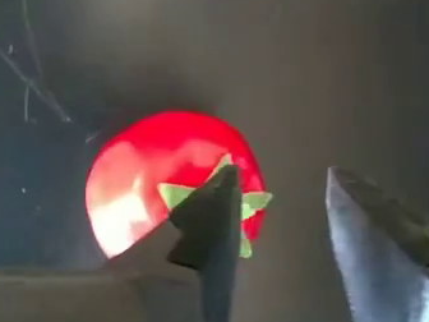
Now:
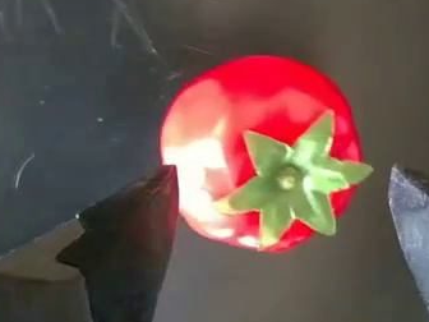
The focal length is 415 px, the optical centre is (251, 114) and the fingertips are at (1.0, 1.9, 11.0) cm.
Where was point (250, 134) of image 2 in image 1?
[163, 186]
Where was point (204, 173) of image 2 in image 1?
[130, 225]
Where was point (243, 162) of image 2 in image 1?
[161, 211]
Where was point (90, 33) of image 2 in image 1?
[2, 112]
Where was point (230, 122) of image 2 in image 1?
[145, 177]
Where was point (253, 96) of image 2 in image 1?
[162, 151]
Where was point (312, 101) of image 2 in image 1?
[213, 146]
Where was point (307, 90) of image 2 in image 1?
[207, 137]
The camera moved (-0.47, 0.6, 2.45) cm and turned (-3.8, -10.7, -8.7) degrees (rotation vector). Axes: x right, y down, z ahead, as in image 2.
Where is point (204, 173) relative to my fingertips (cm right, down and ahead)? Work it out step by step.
In image 1: (130, 225)
Lens distortion: small
With the camera's turn undone = (130, 225) rotated by (3.8, 10.7, 8.7) degrees = (199, 180)
Disparity in y = 180 - 173 = 7 px, too small to triangulate
Depth ≈ 11.7 cm
Right of the camera = (x - centre x) × depth / focal length = (204 - 251) × 11.7 / 415 = -1.3 cm
Down from the camera = (y - centre y) × depth / focal length = (173 - 114) × 11.7 / 415 = 1.7 cm
Offset = (right, down, depth) - fingertips = (-1.3, 1.7, 11.7) - (1.0, 1.9, 11.0) = (-2.3, -0.2, 0.7) cm
Between the fingers? maybe
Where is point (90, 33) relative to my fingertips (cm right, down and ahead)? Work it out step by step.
In image 1: (2, 112)
Lens distortion: small
With the camera's turn undone = (2, 112) rotated by (3.8, 10.7, 8.7) degrees = (101, 57)
Disparity in y = 57 - 33 = 24 px
Pixels from centre = 57 - 114 = -57 px
Depth = (focal length × move down - pixels from centre × move ahead) / disparity = (415 × 0.6 - (-57) × 2.45) / 24 = (249 - (-139.65)) / 24 = 388.65 / 24 = 16.2 cm
Right of the camera = (x - centre x) × depth / focal length = (90 - 251) × 16.2 / 415 = -6.3 cm
Down from the camera = (y - centre y) × depth / focal length = (33 - 114) × 16.2 / 415 = -3.2 cm
Offset = (right, down, depth) - fingertips = (-6.3, -3.2, 16.2) - (1.0, 1.9, 11.0) = (-7.3, -5.1, 5.2) cm
Between the fingers? no
